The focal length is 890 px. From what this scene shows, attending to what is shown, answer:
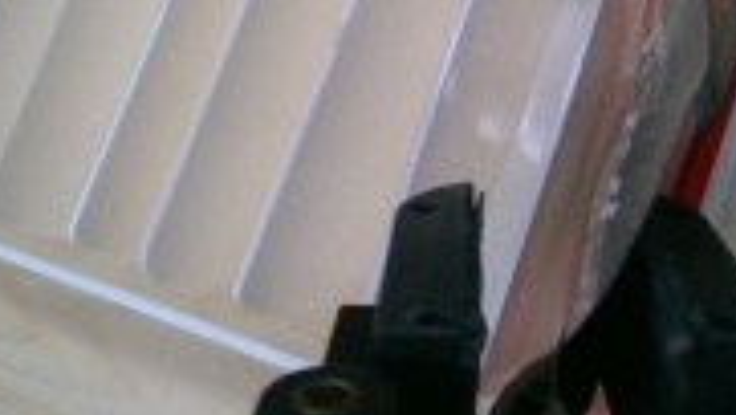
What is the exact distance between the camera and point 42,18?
24.0 centimetres

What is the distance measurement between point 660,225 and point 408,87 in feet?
0.39

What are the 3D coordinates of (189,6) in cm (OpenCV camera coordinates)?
(-4.3, -4.9, 21.8)

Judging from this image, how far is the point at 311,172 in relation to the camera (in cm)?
19.4

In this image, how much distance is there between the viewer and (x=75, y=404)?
276 millimetres

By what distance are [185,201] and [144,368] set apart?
8.6 cm

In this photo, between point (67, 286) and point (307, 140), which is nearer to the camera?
point (307, 140)

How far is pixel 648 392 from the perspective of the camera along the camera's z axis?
0.263ft

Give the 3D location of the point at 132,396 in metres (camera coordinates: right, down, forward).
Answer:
(-0.069, 0.056, 0.269)

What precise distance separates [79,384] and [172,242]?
0.317ft

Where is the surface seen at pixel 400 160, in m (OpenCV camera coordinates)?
(0.008, -0.011, 0.202)

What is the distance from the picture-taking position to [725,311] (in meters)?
0.07

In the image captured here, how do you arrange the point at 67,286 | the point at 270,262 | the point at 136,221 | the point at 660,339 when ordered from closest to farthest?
1. the point at 660,339
2. the point at 270,262
3. the point at 136,221
4. the point at 67,286

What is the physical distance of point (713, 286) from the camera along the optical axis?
0.08 m

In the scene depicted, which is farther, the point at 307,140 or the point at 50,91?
the point at 50,91

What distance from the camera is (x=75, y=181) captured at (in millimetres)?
228

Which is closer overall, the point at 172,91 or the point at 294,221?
the point at 294,221

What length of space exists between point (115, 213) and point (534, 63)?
103 millimetres

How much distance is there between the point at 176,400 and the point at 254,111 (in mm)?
98

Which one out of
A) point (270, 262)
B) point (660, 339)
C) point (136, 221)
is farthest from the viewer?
point (136, 221)

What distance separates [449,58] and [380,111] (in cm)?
2.3

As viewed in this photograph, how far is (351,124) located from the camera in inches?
7.80

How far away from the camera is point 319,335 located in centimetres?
20.2
